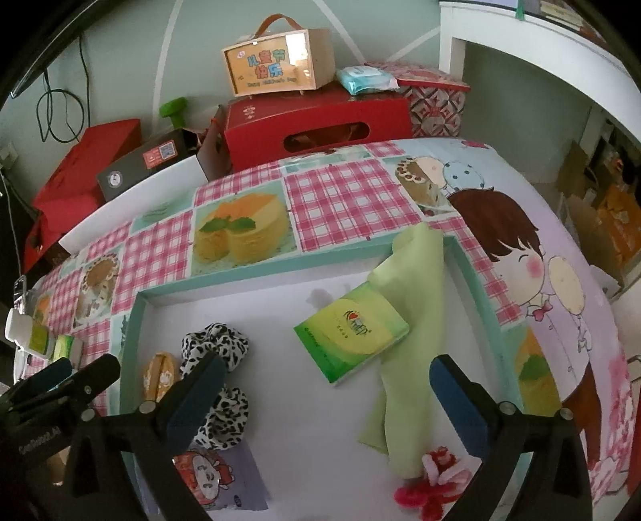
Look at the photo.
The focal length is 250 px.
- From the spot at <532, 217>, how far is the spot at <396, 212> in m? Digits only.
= 0.18
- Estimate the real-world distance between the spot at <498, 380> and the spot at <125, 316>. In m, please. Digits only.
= 0.36
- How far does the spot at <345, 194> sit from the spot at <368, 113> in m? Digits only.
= 0.23
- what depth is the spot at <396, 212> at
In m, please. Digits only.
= 0.24
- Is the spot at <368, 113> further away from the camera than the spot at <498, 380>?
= Yes.
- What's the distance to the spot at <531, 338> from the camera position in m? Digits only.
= 0.15
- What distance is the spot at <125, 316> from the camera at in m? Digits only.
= 0.21
